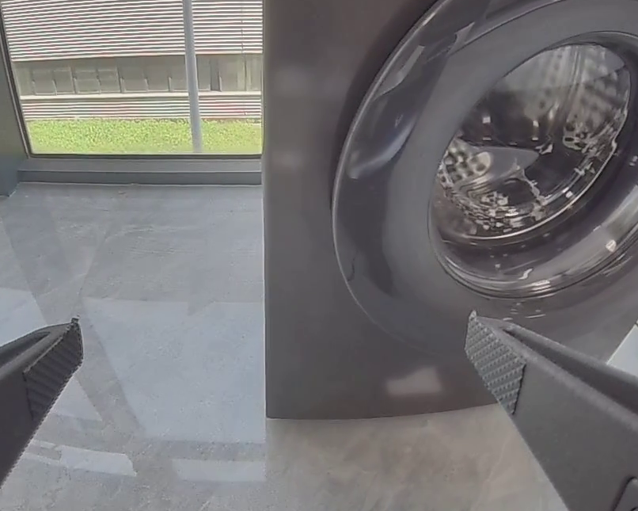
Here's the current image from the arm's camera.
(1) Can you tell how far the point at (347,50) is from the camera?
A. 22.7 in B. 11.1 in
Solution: B.
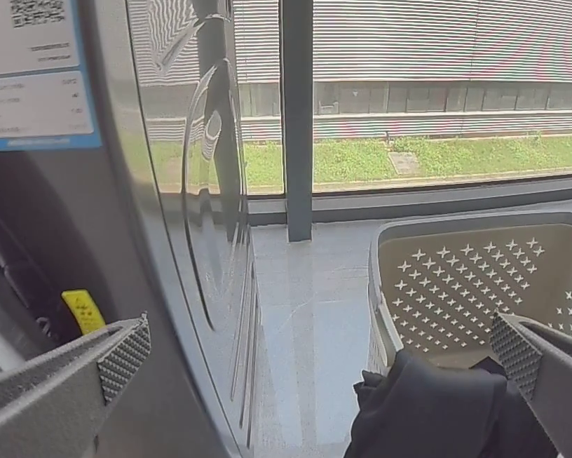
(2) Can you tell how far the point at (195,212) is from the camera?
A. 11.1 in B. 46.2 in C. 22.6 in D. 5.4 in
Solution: A.
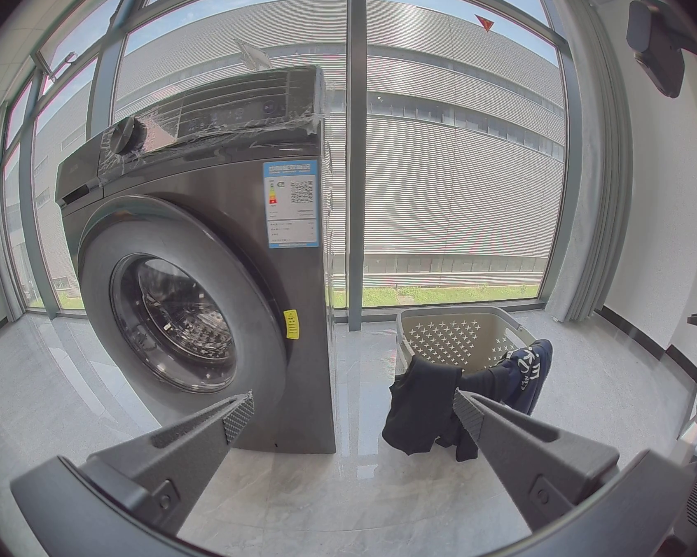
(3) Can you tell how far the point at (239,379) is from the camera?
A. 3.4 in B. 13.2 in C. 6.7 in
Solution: B.
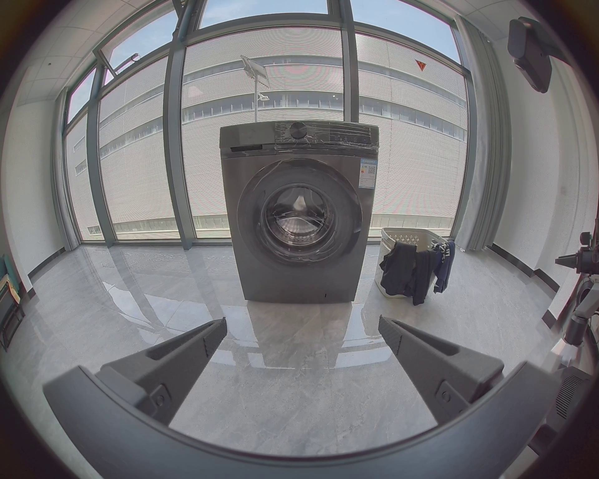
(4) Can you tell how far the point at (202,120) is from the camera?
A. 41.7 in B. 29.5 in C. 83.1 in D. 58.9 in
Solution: A.
